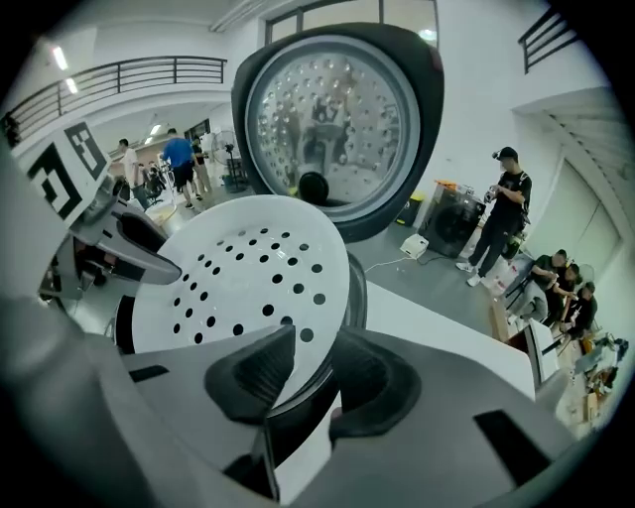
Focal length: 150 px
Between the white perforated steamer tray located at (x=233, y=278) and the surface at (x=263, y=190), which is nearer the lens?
The white perforated steamer tray located at (x=233, y=278).
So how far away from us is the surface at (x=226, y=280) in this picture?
Approx. 14.8 cm.
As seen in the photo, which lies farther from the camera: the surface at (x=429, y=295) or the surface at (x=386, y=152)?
The surface at (x=429, y=295).
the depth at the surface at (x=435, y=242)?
Approx. 169.8 cm.
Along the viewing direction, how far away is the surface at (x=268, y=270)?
Approx. 15.1 cm.
